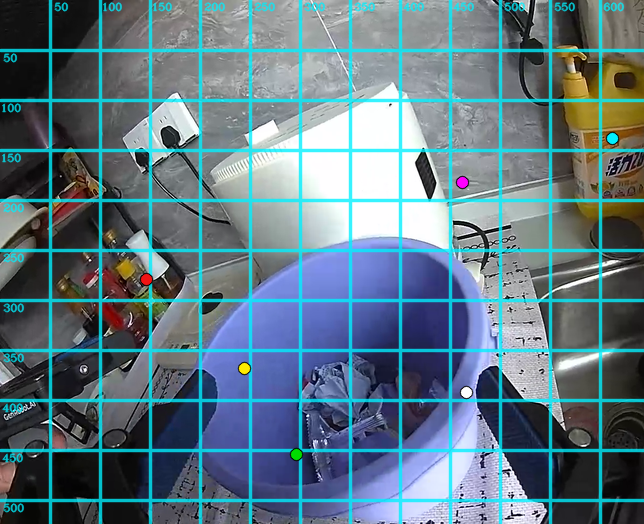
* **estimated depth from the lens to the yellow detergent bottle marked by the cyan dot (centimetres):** 26.1
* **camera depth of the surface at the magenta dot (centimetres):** 44.7
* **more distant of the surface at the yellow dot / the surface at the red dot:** surface at the red dot
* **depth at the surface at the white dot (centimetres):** 11.6
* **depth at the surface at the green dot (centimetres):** 24.6
